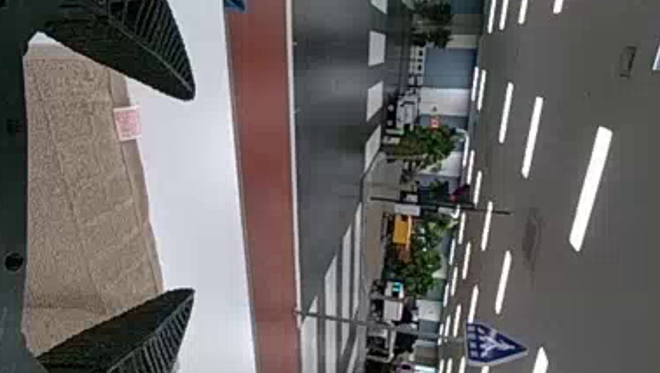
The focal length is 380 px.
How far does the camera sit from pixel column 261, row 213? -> 111.9 inches.
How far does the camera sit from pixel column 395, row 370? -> 355.3 inches.
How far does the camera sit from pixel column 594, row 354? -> 126.9 inches.
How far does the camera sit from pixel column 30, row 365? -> 4.5 inches.
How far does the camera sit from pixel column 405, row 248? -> 420.0 inches.
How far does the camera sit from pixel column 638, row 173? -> 111.5 inches.
